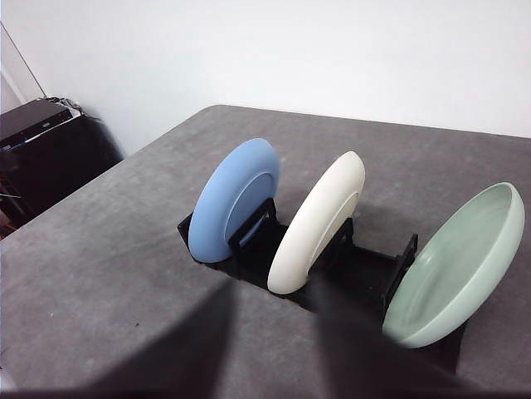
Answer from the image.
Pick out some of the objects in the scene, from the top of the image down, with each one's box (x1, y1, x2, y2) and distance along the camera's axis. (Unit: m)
blue plate: [188, 138, 280, 263], 0.491 m
white plate: [268, 151, 365, 294], 0.398 m
green plate: [382, 183, 524, 347], 0.417 m
black dish rack: [178, 198, 466, 373], 0.506 m

